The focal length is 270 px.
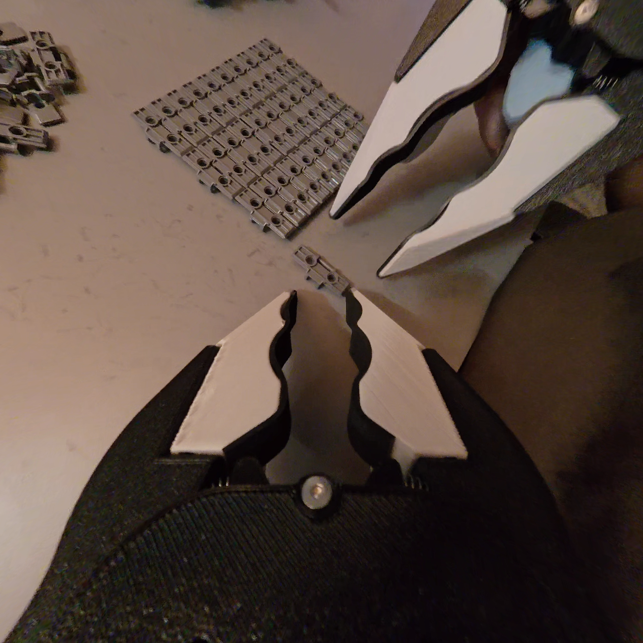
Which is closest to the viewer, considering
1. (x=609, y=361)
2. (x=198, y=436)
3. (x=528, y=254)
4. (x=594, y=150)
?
(x=198, y=436)

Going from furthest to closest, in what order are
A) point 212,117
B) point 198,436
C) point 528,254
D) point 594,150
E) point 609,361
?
point 528,254, point 212,117, point 609,361, point 594,150, point 198,436

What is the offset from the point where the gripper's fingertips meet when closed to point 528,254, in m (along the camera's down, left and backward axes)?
(-0.036, -0.155, -0.050)

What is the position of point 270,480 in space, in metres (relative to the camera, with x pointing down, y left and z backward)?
(0.077, 0.025, -0.131)

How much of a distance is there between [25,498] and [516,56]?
11.11 inches

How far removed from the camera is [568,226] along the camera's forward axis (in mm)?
209

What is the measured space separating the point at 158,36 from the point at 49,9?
0.202 feet

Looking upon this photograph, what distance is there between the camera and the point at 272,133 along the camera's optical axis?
0.18 metres

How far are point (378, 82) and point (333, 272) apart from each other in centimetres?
18.1

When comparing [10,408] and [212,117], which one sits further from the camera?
[212,117]

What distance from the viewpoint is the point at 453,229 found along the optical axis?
12.4cm

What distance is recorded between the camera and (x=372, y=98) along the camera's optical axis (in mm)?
215

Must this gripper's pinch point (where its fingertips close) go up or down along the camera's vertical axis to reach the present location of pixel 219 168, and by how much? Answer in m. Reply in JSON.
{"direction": "up", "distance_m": 0.077}

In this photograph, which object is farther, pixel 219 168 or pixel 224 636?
pixel 219 168

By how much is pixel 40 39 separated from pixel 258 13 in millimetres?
148

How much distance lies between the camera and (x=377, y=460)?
72 millimetres

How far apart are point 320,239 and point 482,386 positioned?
13.2cm

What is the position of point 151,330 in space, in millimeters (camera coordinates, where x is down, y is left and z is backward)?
(4, 86, -137)

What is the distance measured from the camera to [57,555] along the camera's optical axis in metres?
0.10

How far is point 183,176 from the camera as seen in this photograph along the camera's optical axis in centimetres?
16.2

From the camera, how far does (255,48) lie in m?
0.19

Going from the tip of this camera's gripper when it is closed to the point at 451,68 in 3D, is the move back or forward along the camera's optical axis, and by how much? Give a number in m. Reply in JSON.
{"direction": "back", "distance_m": 0.040}

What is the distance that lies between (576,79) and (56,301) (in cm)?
24.0

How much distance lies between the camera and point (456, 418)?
2.78 inches

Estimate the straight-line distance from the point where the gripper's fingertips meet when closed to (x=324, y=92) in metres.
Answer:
0.16

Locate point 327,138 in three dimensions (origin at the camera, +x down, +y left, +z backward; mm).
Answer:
(-126, -4, -186)

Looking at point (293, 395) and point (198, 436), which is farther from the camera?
point (293, 395)
